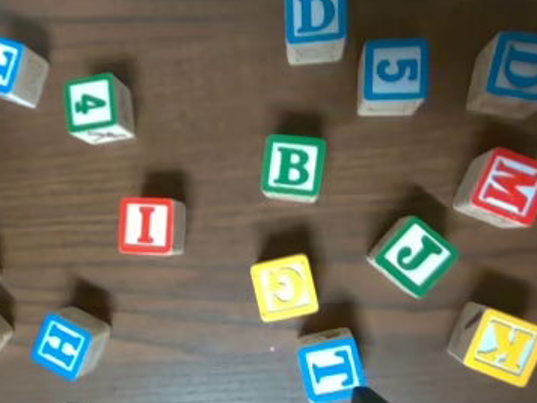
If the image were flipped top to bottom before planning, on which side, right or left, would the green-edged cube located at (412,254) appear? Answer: right
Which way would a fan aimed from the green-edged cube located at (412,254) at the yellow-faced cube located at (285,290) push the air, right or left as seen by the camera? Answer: left
